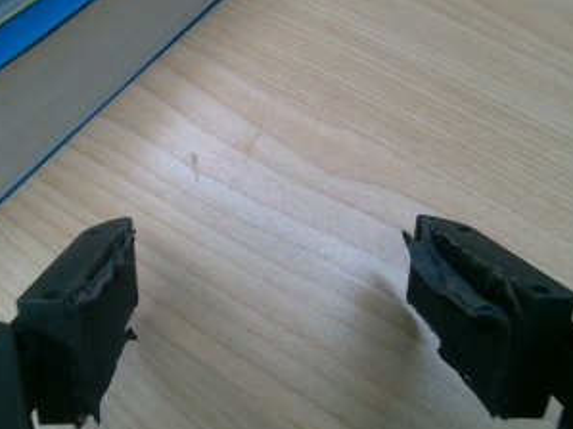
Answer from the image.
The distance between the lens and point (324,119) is 13.9 centimetres.
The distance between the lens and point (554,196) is 13.3 centimetres.
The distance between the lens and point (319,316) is 10.9 centimetres.
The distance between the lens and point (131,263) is 8.3 centimetres.
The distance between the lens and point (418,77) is 15.2 centimetres.
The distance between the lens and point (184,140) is 13.1 centimetres.
